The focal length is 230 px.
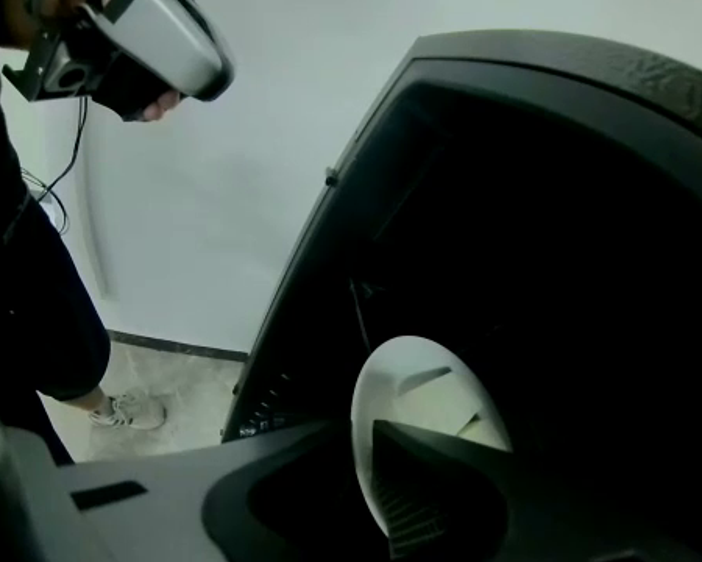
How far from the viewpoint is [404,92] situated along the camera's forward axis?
11.1cm

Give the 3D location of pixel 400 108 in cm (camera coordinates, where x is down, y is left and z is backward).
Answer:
(-9.7, -2.6, -11.7)

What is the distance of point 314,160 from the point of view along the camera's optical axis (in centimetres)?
46.2

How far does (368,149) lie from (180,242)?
583 millimetres

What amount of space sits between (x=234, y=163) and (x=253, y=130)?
7.5 centimetres

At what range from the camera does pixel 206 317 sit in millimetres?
717

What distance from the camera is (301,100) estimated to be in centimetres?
38.9

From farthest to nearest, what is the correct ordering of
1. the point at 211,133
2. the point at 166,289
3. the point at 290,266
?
the point at 166,289, the point at 211,133, the point at 290,266

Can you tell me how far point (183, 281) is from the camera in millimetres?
606

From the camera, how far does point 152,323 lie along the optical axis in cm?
69.4

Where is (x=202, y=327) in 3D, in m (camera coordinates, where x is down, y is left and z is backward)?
(0.149, 0.521, -0.745)

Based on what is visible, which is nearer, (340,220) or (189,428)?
(340,220)

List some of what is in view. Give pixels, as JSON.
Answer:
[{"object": "white plate", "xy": [418, 389]}]

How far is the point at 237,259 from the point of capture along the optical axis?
59.3 cm

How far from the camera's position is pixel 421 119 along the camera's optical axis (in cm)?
11.9

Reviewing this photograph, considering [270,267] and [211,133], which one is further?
[270,267]

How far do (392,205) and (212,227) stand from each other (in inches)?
20.08

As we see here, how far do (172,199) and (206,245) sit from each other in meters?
0.140
